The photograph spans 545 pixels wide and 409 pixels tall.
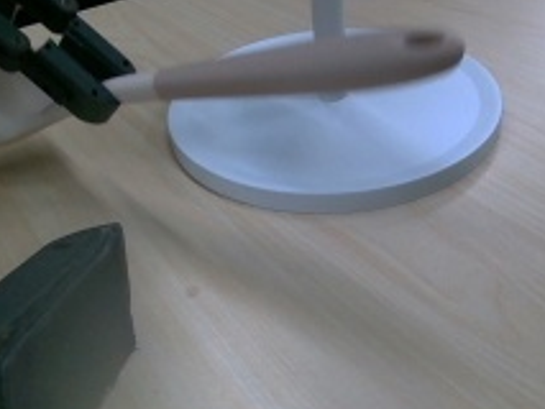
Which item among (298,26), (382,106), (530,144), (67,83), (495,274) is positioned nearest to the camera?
(495,274)

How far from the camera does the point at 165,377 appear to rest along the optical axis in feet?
0.710

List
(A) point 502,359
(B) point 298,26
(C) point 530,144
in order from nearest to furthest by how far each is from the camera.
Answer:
(A) point 502,359 < (C) point 530,144 < (B) point 298,26

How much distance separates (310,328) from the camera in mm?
225

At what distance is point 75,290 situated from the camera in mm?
77

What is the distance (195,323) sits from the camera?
0.235 metres

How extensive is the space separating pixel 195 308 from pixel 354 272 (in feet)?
0.232

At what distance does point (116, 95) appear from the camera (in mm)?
262

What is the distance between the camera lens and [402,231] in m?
0.263

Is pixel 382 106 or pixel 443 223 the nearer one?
pixel 443 223

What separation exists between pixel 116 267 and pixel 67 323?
0.017 metres

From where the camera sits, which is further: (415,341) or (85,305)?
(415,341)

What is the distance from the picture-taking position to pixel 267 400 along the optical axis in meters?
0.202

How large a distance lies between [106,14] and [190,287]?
387 millimetres

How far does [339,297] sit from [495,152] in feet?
0.453

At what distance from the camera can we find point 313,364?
0.695 feet

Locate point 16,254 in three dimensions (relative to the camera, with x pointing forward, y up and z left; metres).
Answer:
(0.285, -0.025, 0.125)

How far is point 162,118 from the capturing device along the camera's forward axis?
0.376 metres

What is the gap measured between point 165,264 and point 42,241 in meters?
0.071

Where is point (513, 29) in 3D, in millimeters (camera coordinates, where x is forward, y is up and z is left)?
(429, 140, -192)

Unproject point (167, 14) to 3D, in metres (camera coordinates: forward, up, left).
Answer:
(0.532, 0.178, 0.096)

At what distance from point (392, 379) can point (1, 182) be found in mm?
255

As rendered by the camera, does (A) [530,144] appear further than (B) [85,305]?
Yes
